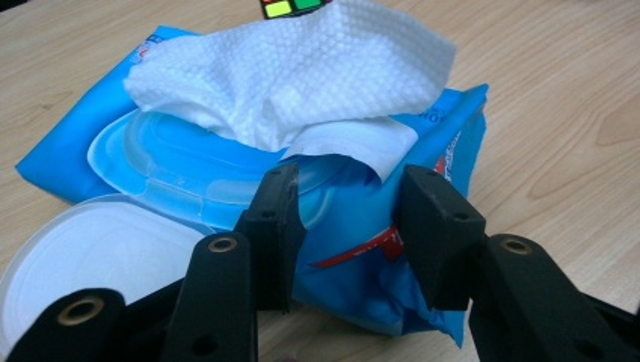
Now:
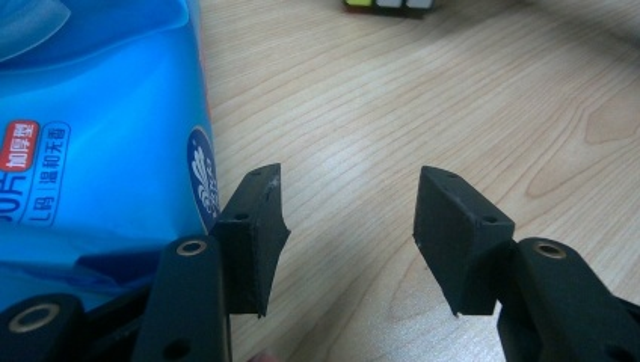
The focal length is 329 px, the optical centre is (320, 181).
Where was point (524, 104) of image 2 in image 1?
[537, 115]
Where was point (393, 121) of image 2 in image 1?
hidden
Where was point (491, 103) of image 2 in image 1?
[504, 117]
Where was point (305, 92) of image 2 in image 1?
hidden
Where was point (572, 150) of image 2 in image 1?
[581, 153]
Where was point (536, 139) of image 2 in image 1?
[545, 146]
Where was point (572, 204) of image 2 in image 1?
[573, 202]
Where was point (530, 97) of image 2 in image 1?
[543, 107]
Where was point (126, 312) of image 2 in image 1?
on the gripper
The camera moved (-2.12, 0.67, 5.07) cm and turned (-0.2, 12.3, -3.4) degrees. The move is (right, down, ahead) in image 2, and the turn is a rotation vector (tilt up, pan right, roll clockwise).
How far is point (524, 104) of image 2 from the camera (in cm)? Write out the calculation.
Match in image 1: (537, 115)
Lens distortion: small
Without the rotation = (537, 115) rotated by (0.2, -12.3, 3.4) degrees = (450, 131)
Parallax in x = 450 − 524 = -74 px
Pixels from centre = 450 − 320 = 130 px
Depth = (focal length × move right − pixels from centre × move ahead) / parallax = (329 × (-2.12) − 130 × 5.07) / (-74) = (-697.48 − 659.1) / (-74) = -1356.58 / (-74) = 18.3 cm
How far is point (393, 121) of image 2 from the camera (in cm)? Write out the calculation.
Match in image 1: hidden, so can't triangulate
Estimated depth ≈ 16.5 cm
